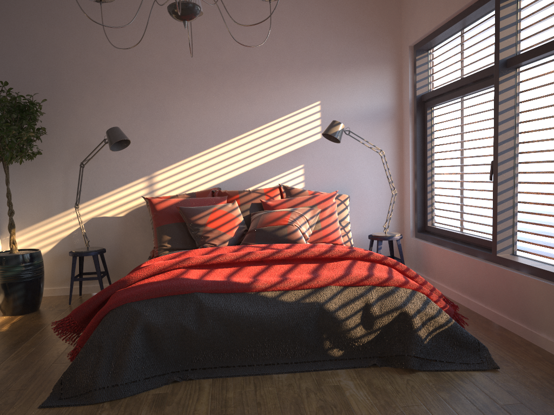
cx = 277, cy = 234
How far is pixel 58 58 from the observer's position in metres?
4.64

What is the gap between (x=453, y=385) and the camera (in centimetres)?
250

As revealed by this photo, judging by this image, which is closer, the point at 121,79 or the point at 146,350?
the point at 146,350

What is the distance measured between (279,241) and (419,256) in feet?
5.47

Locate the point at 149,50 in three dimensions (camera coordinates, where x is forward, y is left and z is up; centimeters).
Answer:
(472, 126, 181)

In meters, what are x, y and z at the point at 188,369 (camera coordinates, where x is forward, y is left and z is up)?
(2.74, 0.51, -0.78)

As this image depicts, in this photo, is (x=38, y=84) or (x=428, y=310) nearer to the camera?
(x=428, y=310)

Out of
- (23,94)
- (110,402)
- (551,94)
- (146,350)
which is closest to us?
(110,402)

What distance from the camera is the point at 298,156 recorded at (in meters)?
4.99

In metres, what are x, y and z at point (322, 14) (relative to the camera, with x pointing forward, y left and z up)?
(4.85, -0.46, 2.22)

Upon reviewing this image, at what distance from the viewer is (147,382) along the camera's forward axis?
2614mm

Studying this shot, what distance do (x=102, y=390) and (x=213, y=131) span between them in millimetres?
3042

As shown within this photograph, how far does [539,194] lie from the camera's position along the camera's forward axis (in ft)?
10.4

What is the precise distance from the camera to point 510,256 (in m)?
3.46

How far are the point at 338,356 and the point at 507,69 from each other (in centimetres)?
231

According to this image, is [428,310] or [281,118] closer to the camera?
[428,310]

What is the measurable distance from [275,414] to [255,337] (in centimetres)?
55

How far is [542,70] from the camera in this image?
3.08 m

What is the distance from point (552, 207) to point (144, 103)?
3701 mm

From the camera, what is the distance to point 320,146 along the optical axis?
501 cm

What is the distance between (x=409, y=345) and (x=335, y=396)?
0.56 m

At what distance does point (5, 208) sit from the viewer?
475cm

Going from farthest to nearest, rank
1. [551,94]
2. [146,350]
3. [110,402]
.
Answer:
[551,94] → [146,350] → [110,402]
